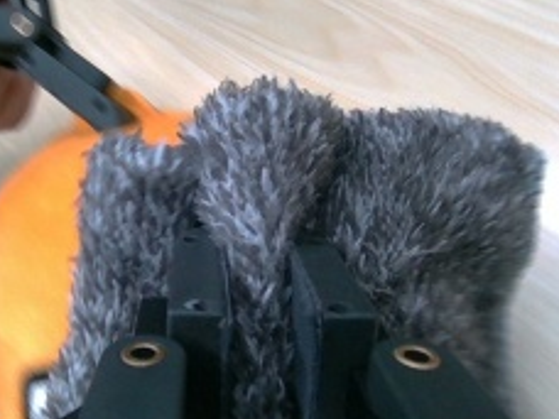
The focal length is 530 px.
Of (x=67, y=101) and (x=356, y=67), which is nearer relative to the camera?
(x=67, y=101)

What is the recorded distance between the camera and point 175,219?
0.090 m

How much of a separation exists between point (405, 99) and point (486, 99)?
32 millimetres

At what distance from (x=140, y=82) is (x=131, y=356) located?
290 millimetres

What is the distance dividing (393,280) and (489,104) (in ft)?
0.531

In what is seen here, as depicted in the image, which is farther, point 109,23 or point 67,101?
point 109,23

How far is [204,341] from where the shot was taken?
70 millimetres

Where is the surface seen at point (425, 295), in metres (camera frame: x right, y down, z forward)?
(0.025, 0.015, 0.098)

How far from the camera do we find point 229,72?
30.5cm

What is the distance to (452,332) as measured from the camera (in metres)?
0.098

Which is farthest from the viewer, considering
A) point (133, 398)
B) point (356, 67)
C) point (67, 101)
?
point (356, 67)

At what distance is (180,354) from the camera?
0.065 m

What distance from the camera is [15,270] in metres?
0.135

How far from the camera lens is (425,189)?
0.320 ft

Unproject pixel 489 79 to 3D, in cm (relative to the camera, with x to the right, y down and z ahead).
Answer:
(8.7, -5.4, 24.3)

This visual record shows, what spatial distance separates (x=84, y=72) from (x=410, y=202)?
0.336ft

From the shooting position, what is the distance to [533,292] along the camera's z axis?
7.29 inches

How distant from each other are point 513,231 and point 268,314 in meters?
0.047

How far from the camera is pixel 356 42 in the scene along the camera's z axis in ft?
0.931

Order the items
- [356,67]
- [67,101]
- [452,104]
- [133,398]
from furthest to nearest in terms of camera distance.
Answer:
[356,67] → [452,104] → [67,101] → [133,398]

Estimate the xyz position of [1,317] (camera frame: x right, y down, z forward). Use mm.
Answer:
(-75, 29, 133)

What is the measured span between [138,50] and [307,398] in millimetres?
322

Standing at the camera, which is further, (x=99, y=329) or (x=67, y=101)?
(x=67, y=101)
